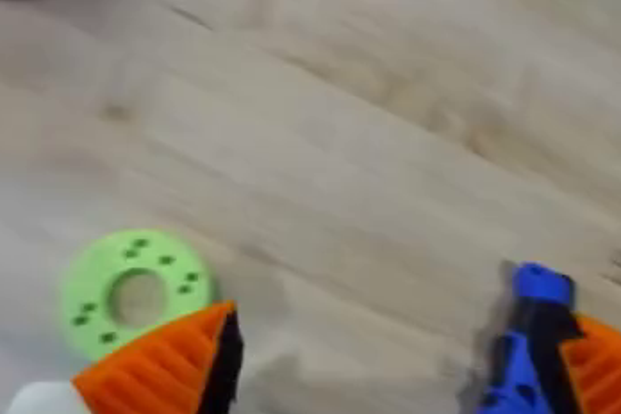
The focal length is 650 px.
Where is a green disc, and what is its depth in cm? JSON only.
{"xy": [129, 252], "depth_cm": 40.3}
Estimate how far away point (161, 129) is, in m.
0.434
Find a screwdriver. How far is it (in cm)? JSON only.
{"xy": [514, 413], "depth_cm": 41.6}
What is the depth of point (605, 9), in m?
0.520
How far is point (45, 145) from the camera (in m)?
0.418
